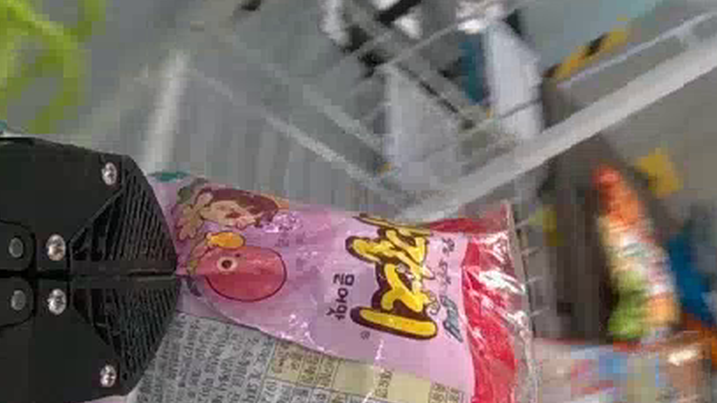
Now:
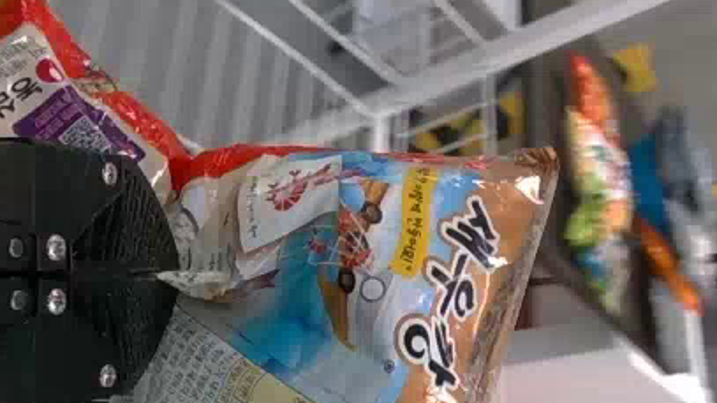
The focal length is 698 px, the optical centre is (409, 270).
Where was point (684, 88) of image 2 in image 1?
[709, 188]
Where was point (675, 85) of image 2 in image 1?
[700, 186]
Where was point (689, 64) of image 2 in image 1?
[711, 164]
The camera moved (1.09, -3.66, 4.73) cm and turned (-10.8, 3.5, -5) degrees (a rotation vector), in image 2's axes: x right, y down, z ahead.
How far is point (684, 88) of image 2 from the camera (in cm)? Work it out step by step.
In image 1: (709, 188)
Lens distortion: small
Corrected for the turn = (709, 188) rotated by (10.8, -3.5, 5) degrees = (681, 79)
Disparity in y = 79 - 88 = -9 px, too small to triangulate
Depth ~ 212.5 cm
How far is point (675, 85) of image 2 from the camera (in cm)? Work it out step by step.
In image 1: (700, 186)
Lens distortion: small
Corrected for the turn = (700, 186) rotated by (10.8, -3.5, 5) degrees = (673, 76)
Disparity in y = 76 - 85 = -9 px, too small to triangulate
Depth ~ 211.6 cm
